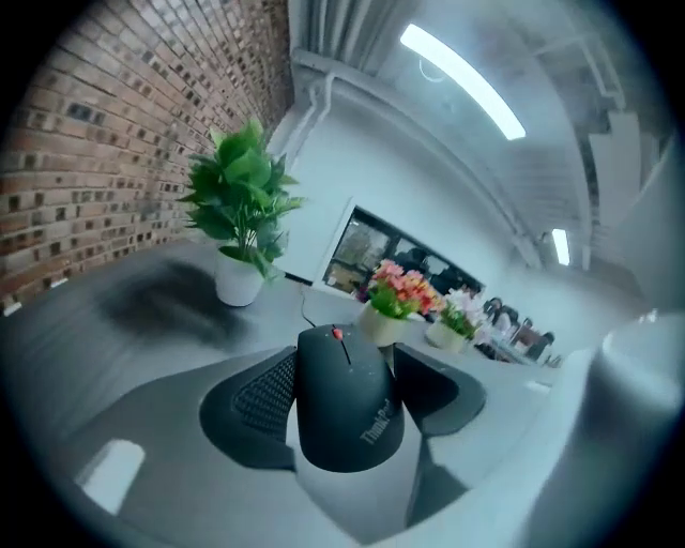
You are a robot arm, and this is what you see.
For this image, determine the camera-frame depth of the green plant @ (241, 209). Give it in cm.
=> It's about 21.9 cm away.
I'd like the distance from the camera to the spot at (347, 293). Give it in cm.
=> The depth is 263.4 cm.
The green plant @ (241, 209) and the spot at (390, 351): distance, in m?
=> ~0.429 m
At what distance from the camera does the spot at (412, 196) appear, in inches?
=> Maybe 86.6 in.
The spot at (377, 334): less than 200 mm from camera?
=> No.
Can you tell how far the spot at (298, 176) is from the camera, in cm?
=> Roughly 183.2 cm.
